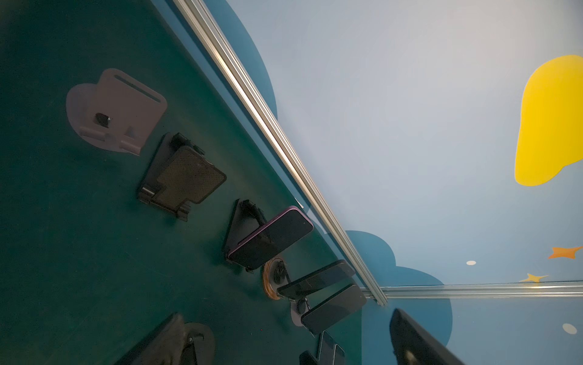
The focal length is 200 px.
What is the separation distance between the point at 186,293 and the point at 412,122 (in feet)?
1.623

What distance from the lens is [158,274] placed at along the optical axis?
0.276 m

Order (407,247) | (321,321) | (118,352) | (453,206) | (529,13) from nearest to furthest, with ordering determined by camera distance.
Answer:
(118,352), (529,13), (321,321), (453,206), (407,247)

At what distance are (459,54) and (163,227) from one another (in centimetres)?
51.5

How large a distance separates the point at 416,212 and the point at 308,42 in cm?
48.1

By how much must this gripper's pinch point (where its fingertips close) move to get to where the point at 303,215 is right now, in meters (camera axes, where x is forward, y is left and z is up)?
(0.233, -0.027, 0.030)

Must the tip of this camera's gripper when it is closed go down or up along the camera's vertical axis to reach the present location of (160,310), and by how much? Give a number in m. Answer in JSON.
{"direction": "down", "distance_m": 0.081}

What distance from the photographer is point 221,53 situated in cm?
35.3

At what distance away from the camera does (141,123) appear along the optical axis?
0.238 m

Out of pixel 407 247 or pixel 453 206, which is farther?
pixel 407 247

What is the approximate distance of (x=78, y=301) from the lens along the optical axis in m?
0.210

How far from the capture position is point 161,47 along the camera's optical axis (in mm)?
353

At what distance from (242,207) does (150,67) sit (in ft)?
0.868

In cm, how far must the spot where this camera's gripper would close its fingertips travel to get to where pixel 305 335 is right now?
49.3

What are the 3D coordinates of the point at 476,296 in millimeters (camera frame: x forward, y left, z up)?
(736, -686, -314)

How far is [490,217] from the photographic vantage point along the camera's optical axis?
52.2cm

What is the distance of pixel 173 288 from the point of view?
28.7 cm

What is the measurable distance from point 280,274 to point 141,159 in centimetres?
32.8

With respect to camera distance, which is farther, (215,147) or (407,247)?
(407,247)

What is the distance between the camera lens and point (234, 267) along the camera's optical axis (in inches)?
14.98

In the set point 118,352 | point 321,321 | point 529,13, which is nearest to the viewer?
point 118,352

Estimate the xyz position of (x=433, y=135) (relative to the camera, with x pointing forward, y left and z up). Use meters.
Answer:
(0.414, -0.298, 0.128)

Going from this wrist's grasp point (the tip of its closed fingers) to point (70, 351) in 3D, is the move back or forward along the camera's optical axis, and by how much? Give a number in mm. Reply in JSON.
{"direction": "forward", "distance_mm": 104}

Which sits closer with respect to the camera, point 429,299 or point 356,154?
point 356,154

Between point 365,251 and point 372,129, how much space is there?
0.457 m

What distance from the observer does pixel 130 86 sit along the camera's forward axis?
8.17 inches

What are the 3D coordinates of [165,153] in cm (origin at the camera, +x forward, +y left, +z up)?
(31.0, 18.6, 6.9)
